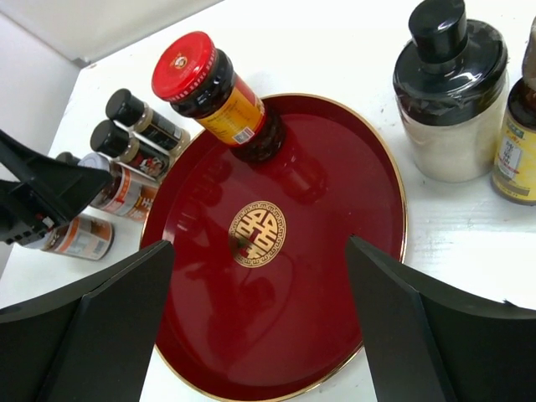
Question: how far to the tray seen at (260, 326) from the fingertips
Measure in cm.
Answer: 17.9 centimetres

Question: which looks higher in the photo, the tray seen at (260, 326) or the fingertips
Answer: the fingertips

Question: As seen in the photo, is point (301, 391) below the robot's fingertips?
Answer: yes

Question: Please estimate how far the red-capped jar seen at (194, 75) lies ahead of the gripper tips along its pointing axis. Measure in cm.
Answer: 16.0 centimetres

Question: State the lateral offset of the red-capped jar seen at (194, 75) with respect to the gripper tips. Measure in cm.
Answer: 5.2 centimetres left

